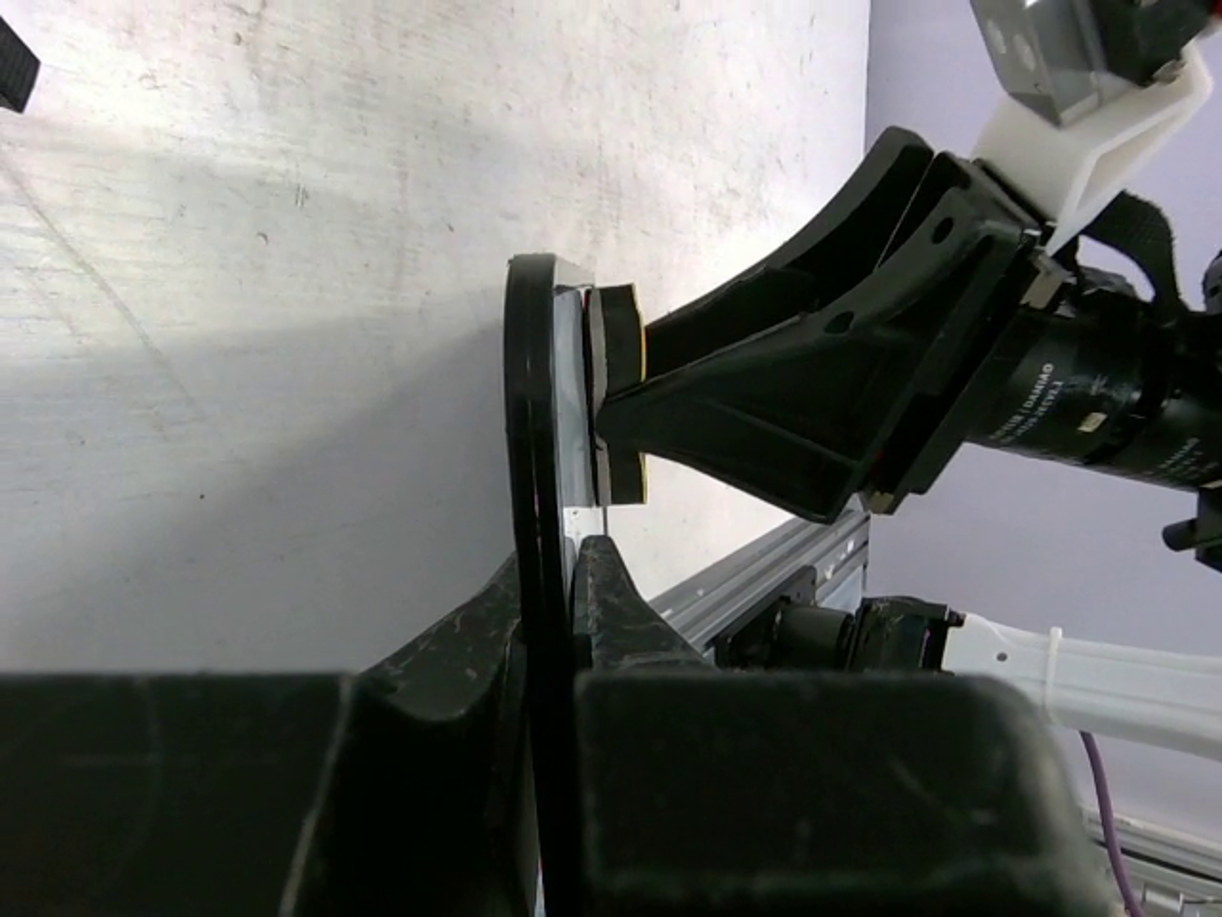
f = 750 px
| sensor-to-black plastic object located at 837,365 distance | 0.210 meters |
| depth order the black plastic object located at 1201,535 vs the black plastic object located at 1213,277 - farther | the black plastic object located at 1201,535 |
